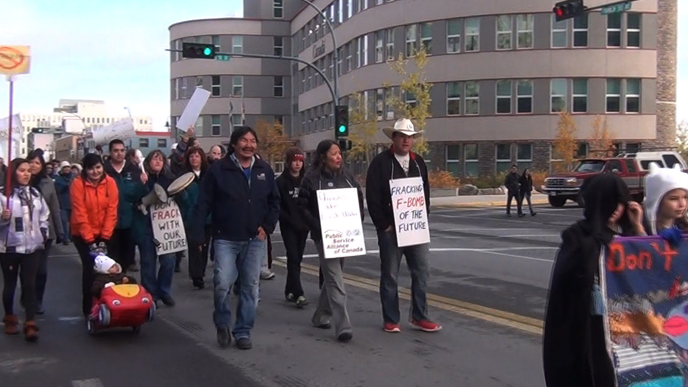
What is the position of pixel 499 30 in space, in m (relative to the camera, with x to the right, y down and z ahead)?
(8.89, -9.36, 45.71)

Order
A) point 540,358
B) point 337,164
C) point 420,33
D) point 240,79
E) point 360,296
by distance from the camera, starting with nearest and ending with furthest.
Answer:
1. point 540,358
2. point 337,164
3. point 360,296
4. point 420,33
5. point 240,79

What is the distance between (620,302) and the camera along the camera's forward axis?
3.83 meters

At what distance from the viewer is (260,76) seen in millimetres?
73546

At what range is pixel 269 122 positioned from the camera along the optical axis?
73593 millimetres

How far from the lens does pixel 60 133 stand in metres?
57.8

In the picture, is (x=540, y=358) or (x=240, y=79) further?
(x=240, y=79)

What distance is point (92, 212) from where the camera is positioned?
7.94m

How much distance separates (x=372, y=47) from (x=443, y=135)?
8.44 meters

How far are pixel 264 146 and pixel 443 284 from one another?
177ft

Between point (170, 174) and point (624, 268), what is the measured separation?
279 inches

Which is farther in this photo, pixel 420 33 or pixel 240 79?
pixel 240 79

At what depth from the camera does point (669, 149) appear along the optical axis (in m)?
44.1

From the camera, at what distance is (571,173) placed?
1212 inches

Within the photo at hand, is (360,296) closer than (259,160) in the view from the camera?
No

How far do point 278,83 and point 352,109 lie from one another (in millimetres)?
26675

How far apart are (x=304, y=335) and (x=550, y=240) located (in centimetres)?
1070

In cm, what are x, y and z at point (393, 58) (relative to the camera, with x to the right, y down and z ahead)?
(303, -828, 4923)

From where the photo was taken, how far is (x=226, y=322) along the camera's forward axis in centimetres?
712

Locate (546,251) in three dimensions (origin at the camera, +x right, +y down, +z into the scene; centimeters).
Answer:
(378, 108, 1480)

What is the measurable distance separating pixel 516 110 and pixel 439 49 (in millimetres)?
5894

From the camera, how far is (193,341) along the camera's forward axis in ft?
24.4

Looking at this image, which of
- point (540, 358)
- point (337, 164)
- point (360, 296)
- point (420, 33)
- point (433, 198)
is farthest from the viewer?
point (420, 33)
